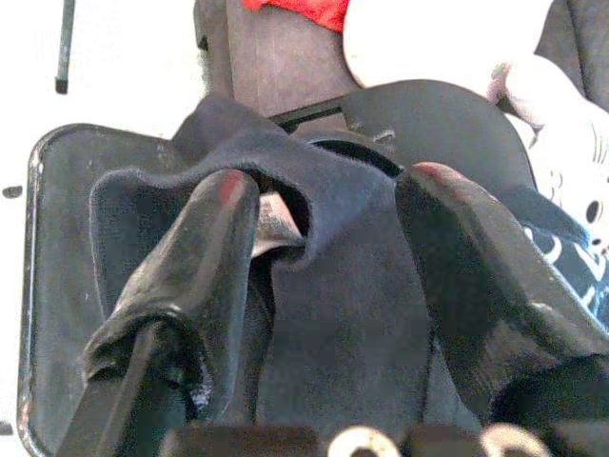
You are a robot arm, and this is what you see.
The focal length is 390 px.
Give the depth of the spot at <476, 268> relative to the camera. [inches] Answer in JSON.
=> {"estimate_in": 2.6}
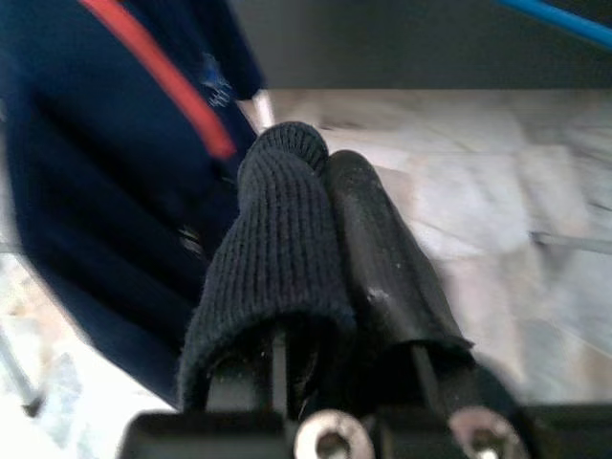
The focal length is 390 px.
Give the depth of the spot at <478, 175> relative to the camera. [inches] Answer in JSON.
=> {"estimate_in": 40.3}
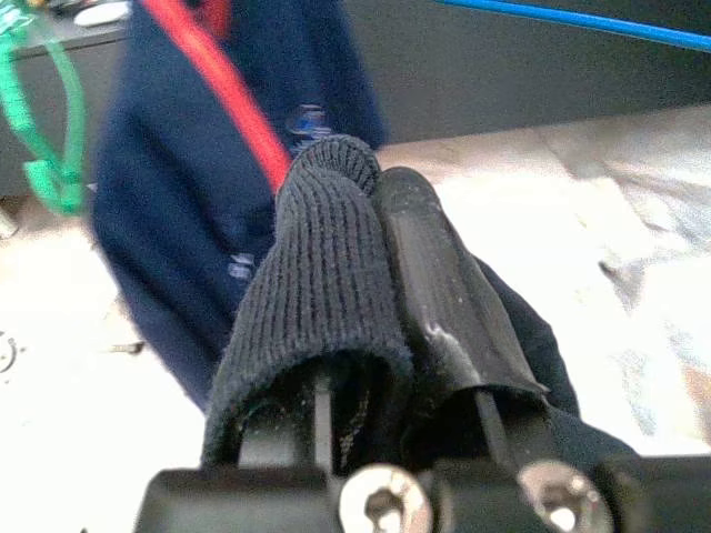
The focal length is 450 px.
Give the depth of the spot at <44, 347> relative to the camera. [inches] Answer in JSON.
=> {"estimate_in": 46.5}
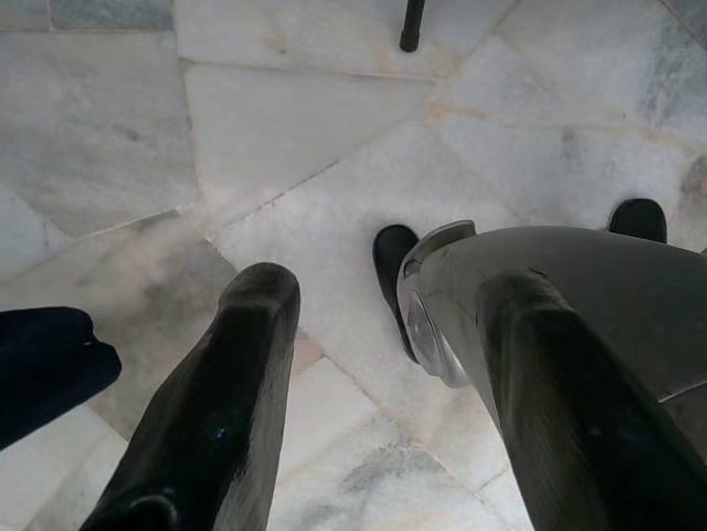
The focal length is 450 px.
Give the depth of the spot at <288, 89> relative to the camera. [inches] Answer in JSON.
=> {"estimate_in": 23.3}
